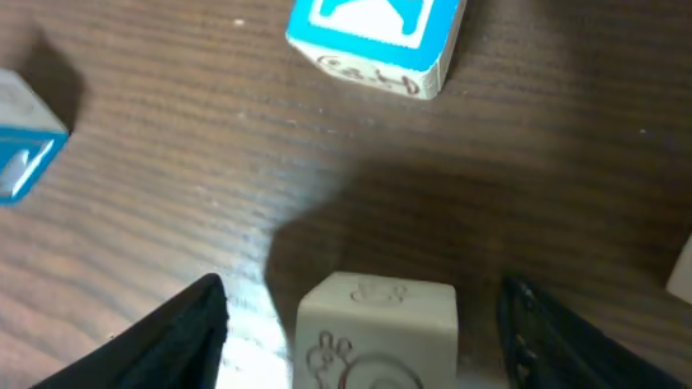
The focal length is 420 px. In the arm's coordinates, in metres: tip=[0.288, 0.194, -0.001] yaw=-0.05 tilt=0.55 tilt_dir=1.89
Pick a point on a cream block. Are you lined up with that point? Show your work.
Cream block: pixel (377, 328)
Going straight down, the gripper lands at: (353, 309)
Error right in the picture ≈ 0.009 m
Error up in the picture ≈ 0.002 m
Picture right, in the arm's axes = (cos(yaw), sin(yaw)) = (cos(-0.05), sin(-0.05)) = (0.999, -0.050)
Picture up, in the arm's axes = (-sin(yaw), cos(yaw)) = (0.050, 0.999)
Move = error right × picture right + error up × picture up = 0.009 × (0.999, -0.050) + 0.002 × (0.050, 0.999) = (0.009, 0.002) m
Target = tip + move = (0.288, 0.194) + (0.009, 0.002) = (0.297, 0.196) m
Length of the move = √(0.009² + 0.002²) = 0.009 m
Lined up (within 0.02 m)? 0.009 < 0.02, so yes
